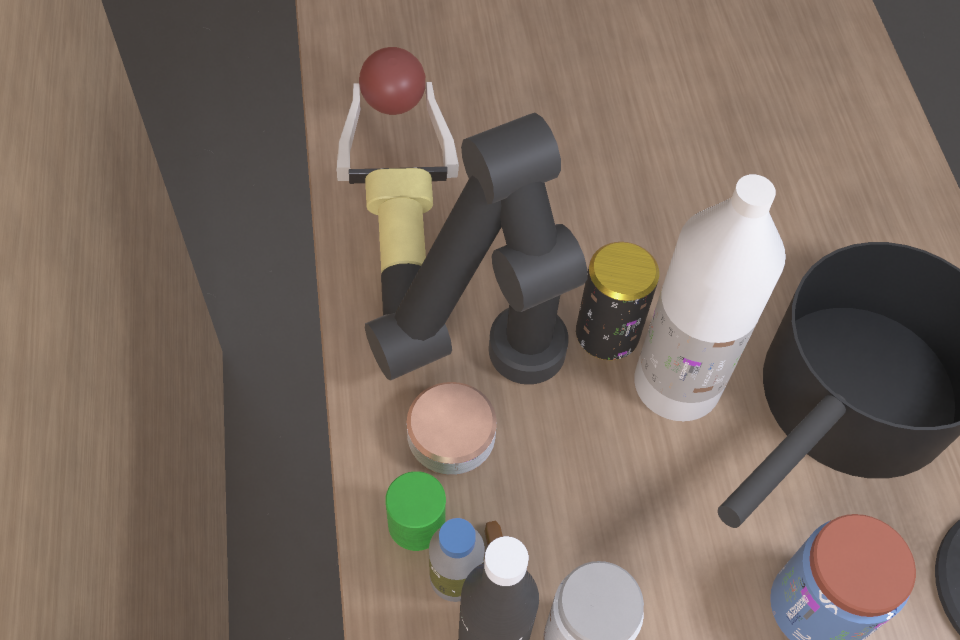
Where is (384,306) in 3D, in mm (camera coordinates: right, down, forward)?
(-92, -13, 1046)

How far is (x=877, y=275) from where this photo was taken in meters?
1.085

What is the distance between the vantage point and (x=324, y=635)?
185.8cm

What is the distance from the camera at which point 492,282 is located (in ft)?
3.750

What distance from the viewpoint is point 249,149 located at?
2.401m

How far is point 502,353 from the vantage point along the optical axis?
1059mm

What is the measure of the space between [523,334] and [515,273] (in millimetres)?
110

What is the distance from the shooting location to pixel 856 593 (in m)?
0.853

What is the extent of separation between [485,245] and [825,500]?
0.406 metres

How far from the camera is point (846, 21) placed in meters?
1.363

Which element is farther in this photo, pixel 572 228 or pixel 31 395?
pixel 572 228

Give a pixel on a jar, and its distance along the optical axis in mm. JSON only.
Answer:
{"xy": [596, 605], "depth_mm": 845}

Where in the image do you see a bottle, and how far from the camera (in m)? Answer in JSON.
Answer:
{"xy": [710, 302], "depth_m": 0.885}

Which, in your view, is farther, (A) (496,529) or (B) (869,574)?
(A) (496,529)

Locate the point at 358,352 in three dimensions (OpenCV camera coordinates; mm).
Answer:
(-123, 33, 1094)

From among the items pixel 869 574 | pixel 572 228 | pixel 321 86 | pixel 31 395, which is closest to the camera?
pixel 869 574

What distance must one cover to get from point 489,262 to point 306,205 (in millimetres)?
1246

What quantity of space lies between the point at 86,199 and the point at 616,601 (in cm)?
72.5

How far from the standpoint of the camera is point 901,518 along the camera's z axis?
1.022m
